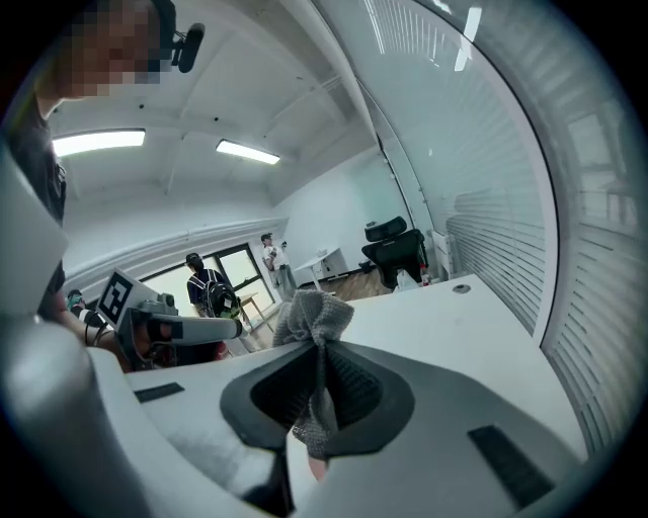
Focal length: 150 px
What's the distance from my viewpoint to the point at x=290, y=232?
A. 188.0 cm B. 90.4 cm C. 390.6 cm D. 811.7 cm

C

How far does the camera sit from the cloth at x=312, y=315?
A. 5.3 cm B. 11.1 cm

B

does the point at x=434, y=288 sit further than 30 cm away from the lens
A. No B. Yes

B

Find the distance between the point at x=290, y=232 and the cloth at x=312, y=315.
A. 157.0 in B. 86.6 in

A

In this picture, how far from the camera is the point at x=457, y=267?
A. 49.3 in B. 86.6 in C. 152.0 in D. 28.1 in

D

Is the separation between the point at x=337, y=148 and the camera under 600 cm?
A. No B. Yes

B

